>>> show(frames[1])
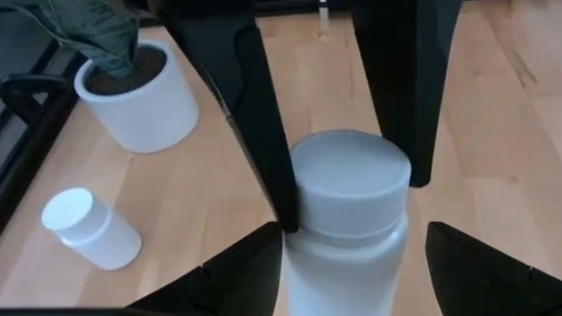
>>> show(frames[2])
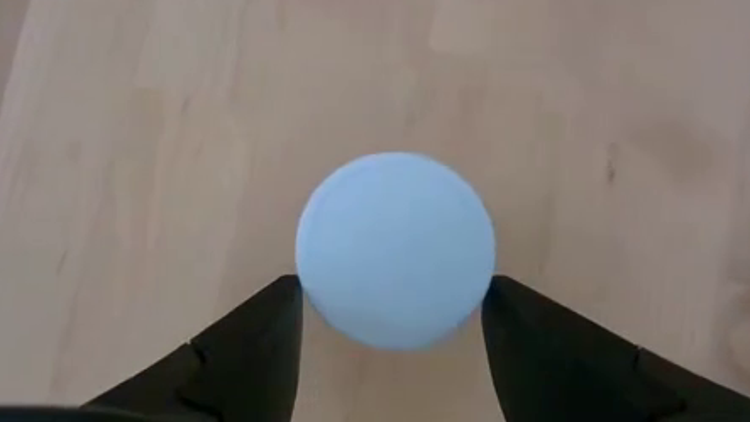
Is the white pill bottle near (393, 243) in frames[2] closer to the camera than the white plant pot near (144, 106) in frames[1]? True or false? True
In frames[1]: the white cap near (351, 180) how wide 2.9 cm
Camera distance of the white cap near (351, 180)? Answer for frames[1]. 9.4 cm
